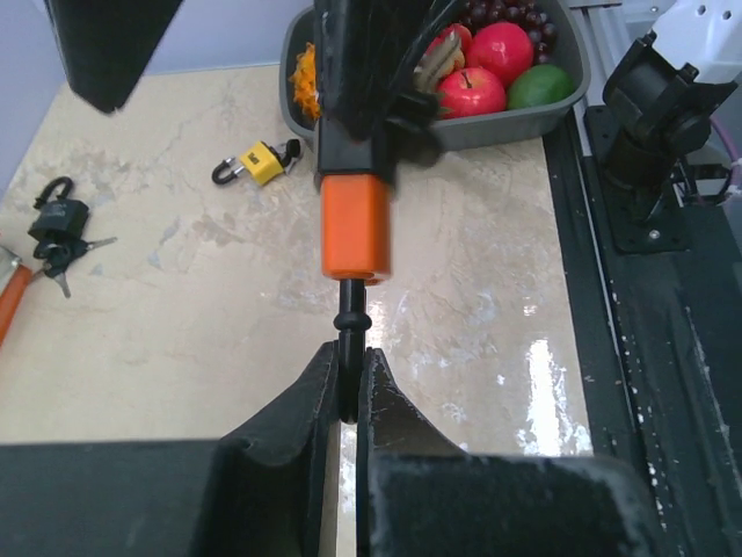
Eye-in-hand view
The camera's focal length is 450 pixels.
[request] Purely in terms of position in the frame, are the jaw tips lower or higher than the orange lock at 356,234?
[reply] In the frame, the jaw tips appear lower than the orange lock at 356,234.
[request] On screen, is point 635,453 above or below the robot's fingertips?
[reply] In the image, point 635,453 is below the robot's fingertips.
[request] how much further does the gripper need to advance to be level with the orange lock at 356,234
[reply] Close to 0.2 in.
